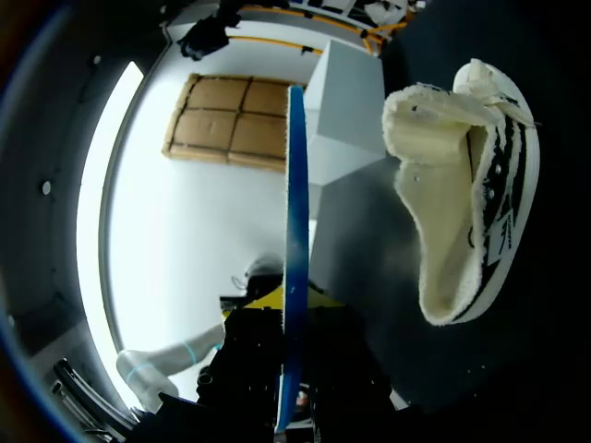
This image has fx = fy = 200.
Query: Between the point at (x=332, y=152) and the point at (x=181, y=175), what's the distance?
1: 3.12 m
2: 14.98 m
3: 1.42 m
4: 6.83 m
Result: 3
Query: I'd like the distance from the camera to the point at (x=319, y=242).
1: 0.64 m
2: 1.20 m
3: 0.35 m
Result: 1
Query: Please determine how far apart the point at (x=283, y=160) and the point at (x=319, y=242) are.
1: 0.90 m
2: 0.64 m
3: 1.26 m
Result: 1
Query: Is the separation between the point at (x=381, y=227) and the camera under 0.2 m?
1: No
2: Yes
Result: 1
